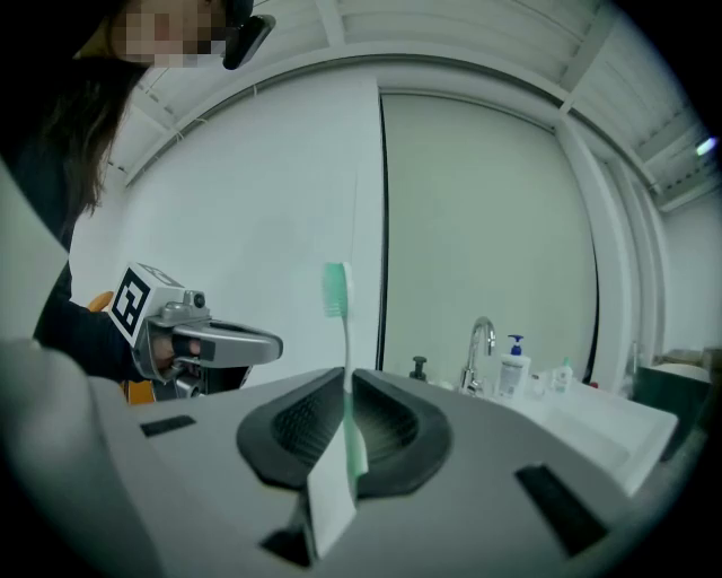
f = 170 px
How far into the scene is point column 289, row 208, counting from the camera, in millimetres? 598mm
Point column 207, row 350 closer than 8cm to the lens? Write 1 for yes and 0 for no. 0
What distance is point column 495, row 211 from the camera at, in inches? 25.1in
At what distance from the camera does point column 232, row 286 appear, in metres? 0.606m
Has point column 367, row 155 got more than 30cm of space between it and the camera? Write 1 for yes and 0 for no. 1
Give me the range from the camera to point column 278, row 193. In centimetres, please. 61.5cm
